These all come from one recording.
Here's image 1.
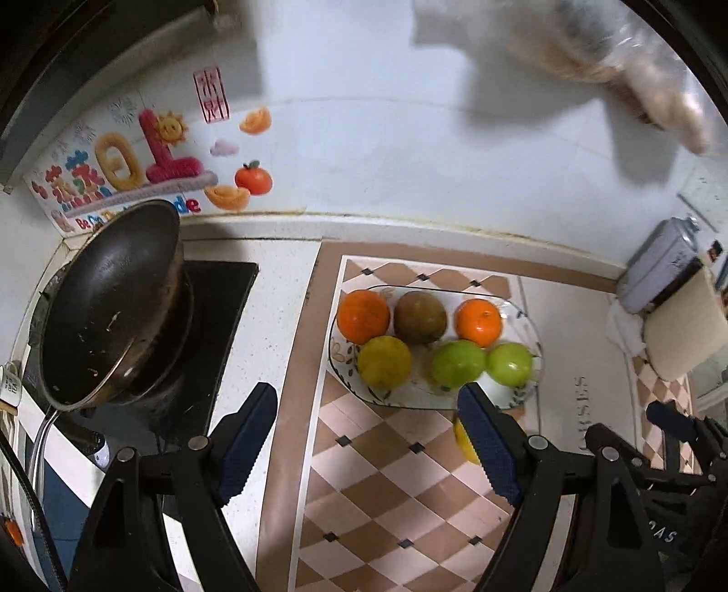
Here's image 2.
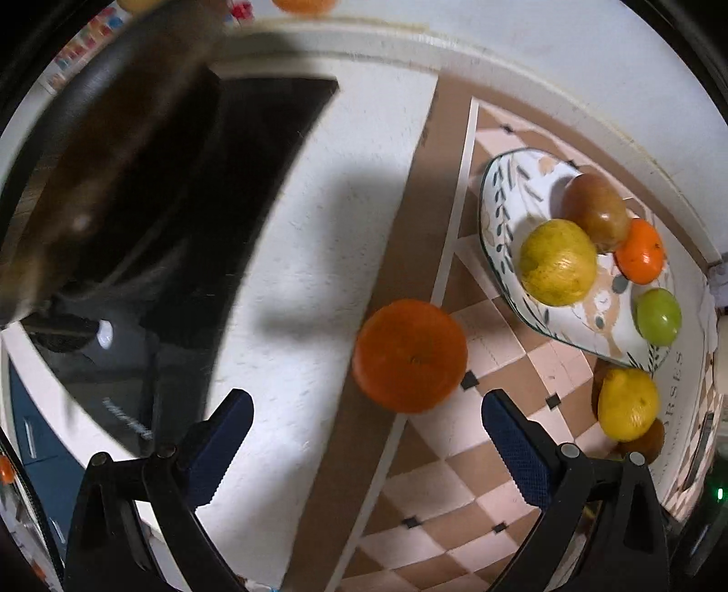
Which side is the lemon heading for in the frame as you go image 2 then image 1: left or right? left
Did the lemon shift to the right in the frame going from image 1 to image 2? yes
